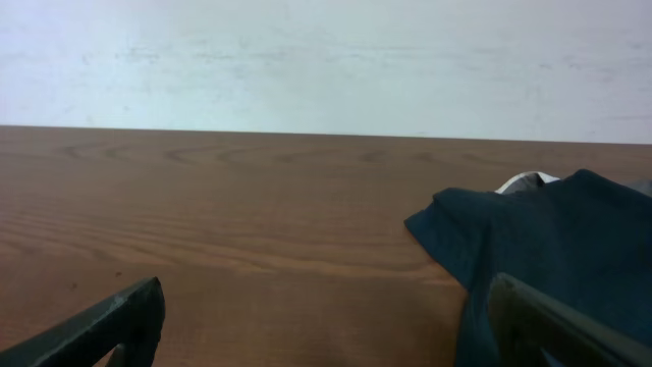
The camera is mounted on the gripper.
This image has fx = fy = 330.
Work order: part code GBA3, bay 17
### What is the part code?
GBA3

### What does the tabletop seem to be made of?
Wood, or a wood-look laminate

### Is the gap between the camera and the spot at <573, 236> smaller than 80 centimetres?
Yes.

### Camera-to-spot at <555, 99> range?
Looks like 53.4 centimetres.

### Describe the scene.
A brown wood-grain surface stretches back to a pale, slightly scuffed wall. A dark, crumpled cloth lies on the right, with something white and grey partly visible behind it. The black fingers of a gripper show at the bottom left and bottom right.

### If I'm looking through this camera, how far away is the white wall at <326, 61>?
About 54.8 centimetres from the camera.

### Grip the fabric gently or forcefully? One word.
Gently

